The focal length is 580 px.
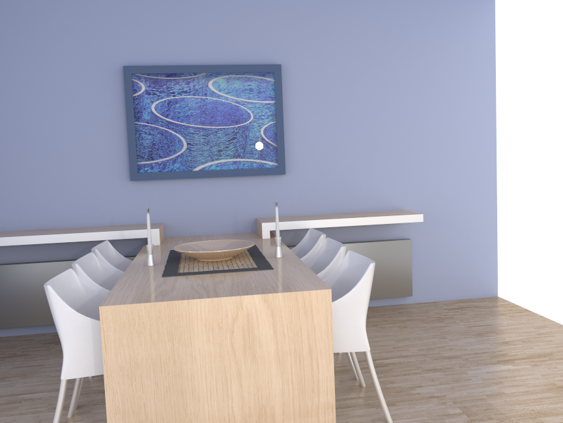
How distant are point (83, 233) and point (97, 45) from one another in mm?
1507

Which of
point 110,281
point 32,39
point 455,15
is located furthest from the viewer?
point 455,15

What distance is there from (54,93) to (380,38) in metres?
2.70

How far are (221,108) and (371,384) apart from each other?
2.50 meters

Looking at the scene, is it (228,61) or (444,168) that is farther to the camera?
(444,168)

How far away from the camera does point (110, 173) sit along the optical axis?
469cm

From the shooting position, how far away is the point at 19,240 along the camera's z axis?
4200mm

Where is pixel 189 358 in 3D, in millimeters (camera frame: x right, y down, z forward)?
(-401, 637, 2530)

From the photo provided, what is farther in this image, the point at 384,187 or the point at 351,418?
the point at 384,187

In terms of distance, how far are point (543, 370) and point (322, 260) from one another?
1.49m

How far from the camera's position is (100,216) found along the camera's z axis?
4.71 metres

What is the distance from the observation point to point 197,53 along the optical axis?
185 inches

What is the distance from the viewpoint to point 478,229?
5.15 m

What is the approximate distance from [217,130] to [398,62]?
1.66m

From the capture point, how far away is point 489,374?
338 centimetres

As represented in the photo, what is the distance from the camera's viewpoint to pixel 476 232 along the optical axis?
5.15 meters

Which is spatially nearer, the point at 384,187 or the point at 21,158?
the point at 21,158

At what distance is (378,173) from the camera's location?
196 inches

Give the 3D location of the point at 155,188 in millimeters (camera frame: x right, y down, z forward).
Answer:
(-1027, -183, 4750)

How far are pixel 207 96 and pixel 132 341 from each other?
2641mm

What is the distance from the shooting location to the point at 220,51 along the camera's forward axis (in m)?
4.73

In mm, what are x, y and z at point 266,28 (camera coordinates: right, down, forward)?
(-120, -1506, 4766)

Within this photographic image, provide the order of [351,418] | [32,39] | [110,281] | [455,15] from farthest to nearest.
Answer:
[455,15] → [32,39] → [110,281] → [351,418]
